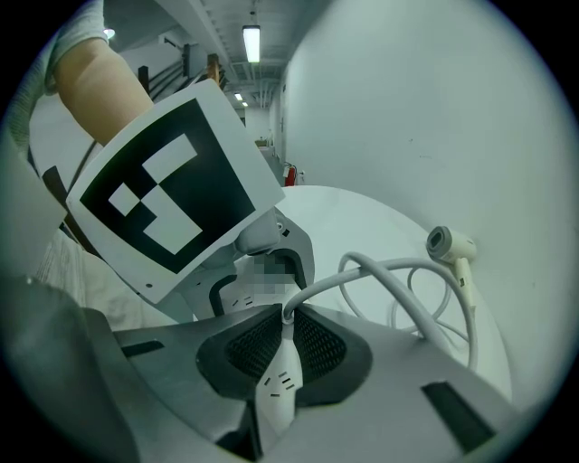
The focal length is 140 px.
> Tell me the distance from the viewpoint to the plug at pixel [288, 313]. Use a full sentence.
From where the picture was taken, the plug at pixel [288, 313] is about 87mm away.
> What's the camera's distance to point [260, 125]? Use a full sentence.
The depth of point [260, 125] is 3381mm.
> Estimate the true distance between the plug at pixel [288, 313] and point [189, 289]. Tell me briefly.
Straight-line distance, the plug at pixel [288, 313] to point [189, 289]: 88mm.
